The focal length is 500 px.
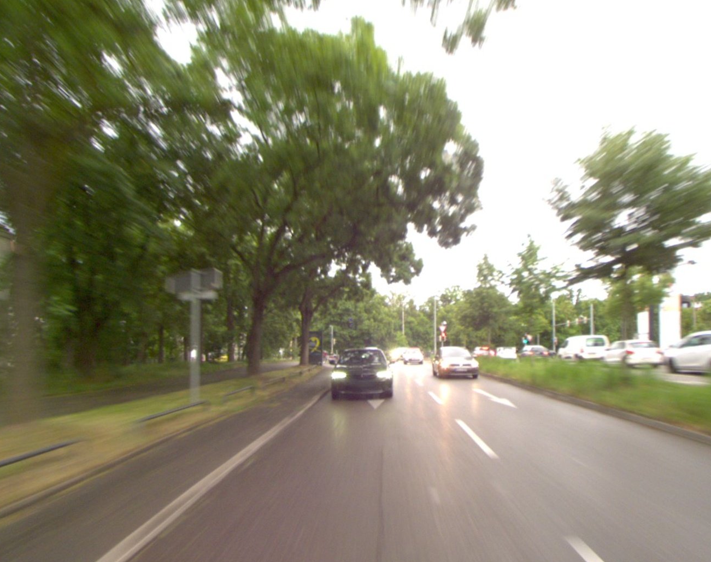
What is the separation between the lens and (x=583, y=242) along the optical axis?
13850 mm

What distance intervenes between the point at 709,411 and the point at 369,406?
25.4 feet

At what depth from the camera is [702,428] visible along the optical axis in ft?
24.3

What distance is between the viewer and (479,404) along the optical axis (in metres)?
12.5

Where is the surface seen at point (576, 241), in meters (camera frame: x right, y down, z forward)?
(6.21, -1.05, 13.82)

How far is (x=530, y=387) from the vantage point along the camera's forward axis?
51.5ft

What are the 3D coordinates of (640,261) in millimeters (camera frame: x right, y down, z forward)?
(6980, -460, 11954)

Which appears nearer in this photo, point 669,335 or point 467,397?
point 467,397

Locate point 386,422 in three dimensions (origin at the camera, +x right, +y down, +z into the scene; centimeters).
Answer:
(66, 299, 1011)

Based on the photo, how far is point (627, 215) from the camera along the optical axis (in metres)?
12.1

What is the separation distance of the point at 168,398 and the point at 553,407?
10085 mm

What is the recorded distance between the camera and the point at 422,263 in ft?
101

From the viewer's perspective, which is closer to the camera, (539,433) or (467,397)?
(539,433)

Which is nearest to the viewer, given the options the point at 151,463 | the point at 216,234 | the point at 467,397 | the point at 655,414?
the point at 151,463

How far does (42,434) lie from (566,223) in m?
11.8

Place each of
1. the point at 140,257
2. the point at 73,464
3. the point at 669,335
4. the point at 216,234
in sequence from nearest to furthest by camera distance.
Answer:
1. the point at 73,464
2. the point at 140,257
3. the point at 216,234
4. the point at 669,335

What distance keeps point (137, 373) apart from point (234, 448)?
14.0 metres

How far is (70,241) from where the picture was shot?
1262 centimetres

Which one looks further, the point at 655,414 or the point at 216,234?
the point at 216,234

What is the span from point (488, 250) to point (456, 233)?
37.6ft

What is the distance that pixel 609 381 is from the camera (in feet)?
40.0

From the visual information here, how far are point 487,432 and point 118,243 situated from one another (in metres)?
12.6

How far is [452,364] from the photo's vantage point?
73.7 ft
